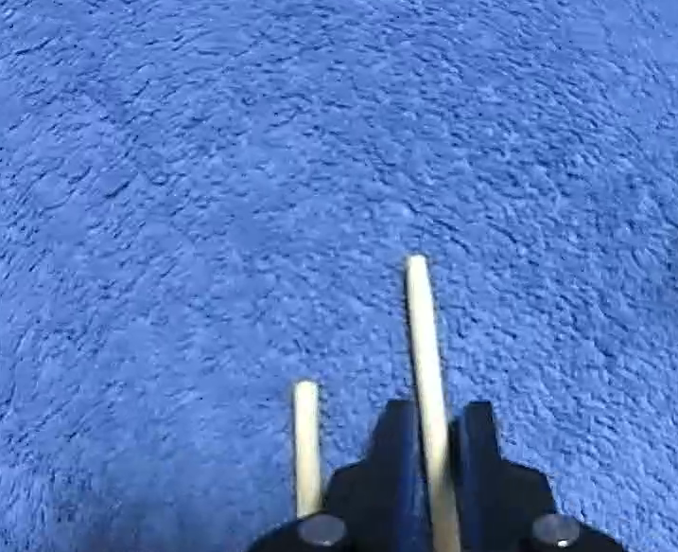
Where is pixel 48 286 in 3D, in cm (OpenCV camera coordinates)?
(-6.6, 0.3, 11.9)

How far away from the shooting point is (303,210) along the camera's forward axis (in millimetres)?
130

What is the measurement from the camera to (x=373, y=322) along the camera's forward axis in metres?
0.12

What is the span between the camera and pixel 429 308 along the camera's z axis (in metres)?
0.12

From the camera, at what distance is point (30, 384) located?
0.11 metres

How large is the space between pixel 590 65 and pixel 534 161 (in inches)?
1.72

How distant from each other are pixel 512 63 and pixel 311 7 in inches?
2.33

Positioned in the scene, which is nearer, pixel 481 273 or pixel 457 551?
pixel 457 551

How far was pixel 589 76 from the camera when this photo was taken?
15.2cm

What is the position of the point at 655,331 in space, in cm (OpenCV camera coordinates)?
(7.8, 1.4, 12.8)

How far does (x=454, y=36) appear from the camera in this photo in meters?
0.15

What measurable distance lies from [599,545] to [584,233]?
8.5 centimetres

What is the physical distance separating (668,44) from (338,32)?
0.11 meters

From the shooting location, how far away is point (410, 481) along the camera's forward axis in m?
0.10

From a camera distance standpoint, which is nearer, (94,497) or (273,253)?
(94,497)

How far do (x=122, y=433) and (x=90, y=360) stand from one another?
0.02 metres

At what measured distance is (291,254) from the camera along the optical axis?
12.7 centimetres

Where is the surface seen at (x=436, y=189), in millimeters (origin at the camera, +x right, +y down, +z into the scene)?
(23, -20, 135)

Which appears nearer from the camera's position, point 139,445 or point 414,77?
point 139,445

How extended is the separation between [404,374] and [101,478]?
68 mm

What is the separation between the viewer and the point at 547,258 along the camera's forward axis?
0.431 feet
